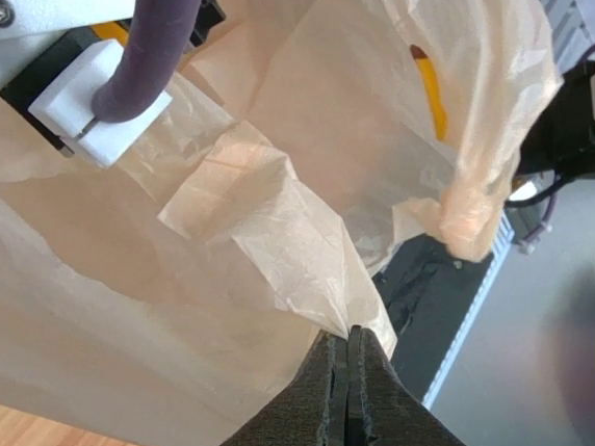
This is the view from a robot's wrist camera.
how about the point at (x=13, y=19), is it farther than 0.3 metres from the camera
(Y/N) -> N
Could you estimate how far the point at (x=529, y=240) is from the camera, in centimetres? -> Roughly 64.8 centimetres from the viewpoint.
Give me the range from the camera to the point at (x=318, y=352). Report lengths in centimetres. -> Somewhere near 12.4 centimetres.
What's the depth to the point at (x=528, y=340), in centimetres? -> About 63.0 centimetres from the camera.
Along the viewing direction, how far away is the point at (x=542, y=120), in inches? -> The camera is 22.0 inches from the point at (x=542, y=120).
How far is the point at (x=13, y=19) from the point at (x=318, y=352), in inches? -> My estimate is 3.3 inches.
